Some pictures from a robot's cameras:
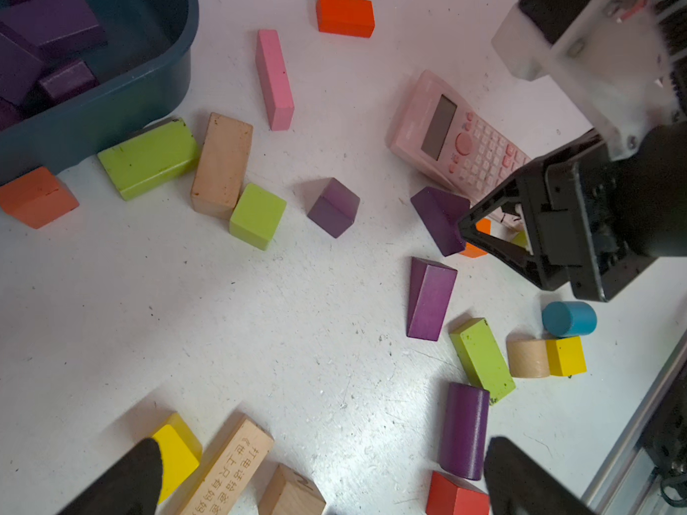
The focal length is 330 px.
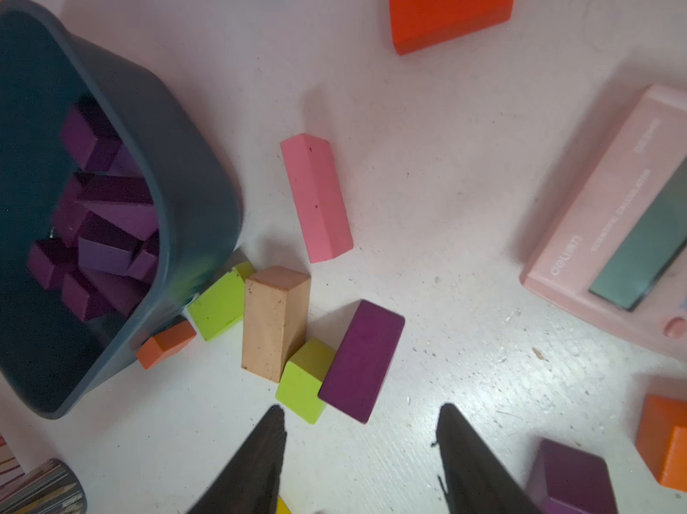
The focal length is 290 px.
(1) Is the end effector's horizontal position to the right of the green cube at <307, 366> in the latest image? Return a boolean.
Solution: true
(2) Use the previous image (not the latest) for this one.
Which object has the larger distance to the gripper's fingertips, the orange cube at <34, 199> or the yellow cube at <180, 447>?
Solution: the orange cube
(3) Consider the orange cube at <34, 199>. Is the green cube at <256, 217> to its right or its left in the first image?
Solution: right
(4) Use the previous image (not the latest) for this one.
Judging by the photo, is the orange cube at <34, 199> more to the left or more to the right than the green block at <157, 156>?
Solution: left
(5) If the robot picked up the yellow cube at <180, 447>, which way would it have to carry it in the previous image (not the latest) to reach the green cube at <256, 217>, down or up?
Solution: up
